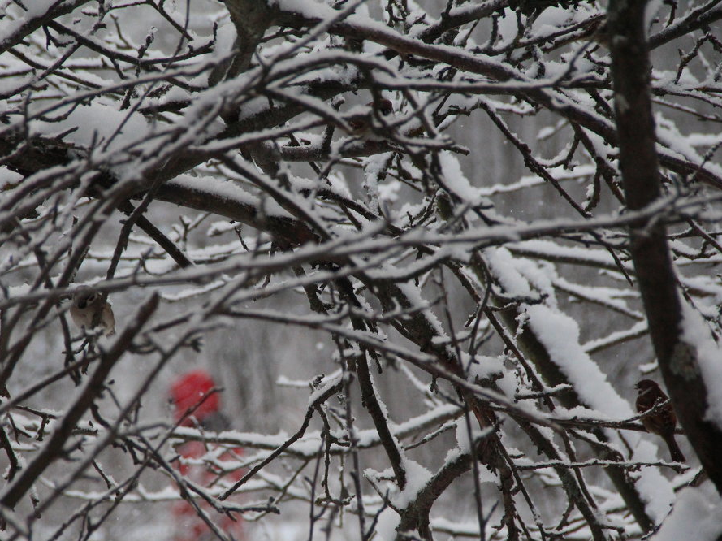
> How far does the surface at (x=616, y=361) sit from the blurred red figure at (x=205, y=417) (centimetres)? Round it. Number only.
203
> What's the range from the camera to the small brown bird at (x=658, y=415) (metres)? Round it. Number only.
1.35
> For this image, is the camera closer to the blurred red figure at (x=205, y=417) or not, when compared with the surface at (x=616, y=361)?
No
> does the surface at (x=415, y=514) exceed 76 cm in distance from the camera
Yes
